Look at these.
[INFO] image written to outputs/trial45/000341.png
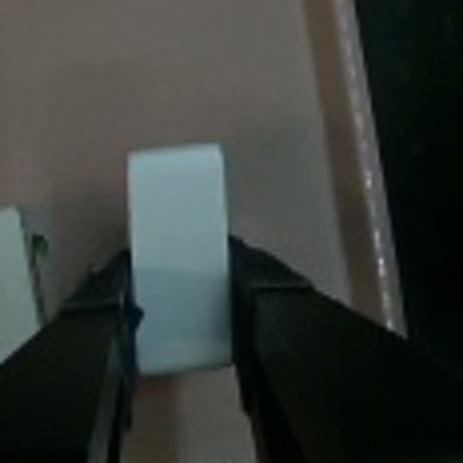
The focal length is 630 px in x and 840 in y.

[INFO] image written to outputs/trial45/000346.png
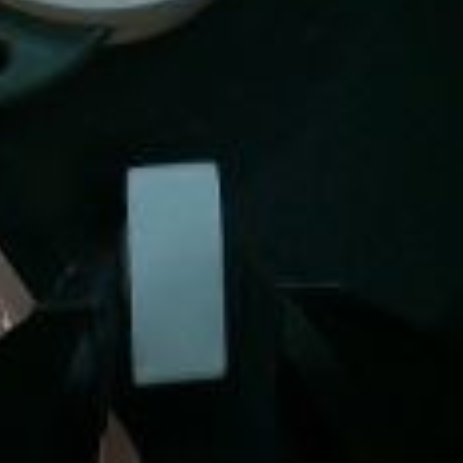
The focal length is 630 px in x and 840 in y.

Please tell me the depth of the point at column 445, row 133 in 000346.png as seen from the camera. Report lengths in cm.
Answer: I'd estimate 19.8 centimetres.
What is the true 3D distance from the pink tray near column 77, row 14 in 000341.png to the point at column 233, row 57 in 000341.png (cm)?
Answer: roughly 5.2 centimetres
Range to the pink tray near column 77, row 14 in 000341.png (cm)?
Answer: It's about 19.9 centimetres away.
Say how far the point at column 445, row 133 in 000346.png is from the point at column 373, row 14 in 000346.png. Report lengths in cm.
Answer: ~3.5 centimetres
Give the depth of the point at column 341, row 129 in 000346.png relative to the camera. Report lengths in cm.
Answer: Depth: 19.2 centimetres.
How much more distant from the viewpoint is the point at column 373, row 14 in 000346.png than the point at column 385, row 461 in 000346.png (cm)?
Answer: 11.3 centimetres.
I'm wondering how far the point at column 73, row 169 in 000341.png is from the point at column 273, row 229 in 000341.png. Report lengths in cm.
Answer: The distance is about 6.6 centimetres.
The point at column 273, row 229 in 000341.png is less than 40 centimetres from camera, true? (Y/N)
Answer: Y
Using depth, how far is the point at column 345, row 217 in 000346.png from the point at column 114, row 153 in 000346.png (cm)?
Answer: 7.0 centimetres or so.
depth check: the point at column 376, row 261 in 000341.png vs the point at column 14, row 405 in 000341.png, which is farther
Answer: It's the point at column 376, row 261 in 000341.png.
